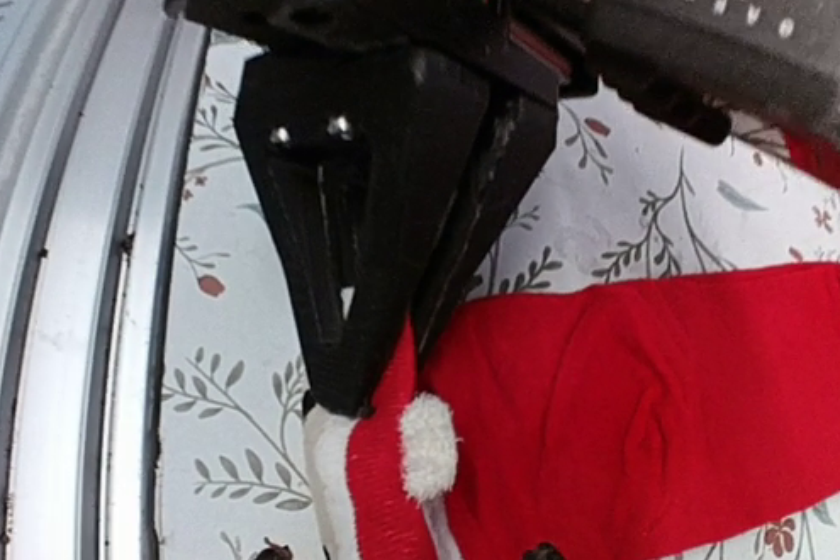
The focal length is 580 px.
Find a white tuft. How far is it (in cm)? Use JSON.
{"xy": [428, 440], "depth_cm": 11.1}
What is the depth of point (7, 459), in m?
0.128
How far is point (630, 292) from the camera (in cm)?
16.6
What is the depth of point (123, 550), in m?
0.124
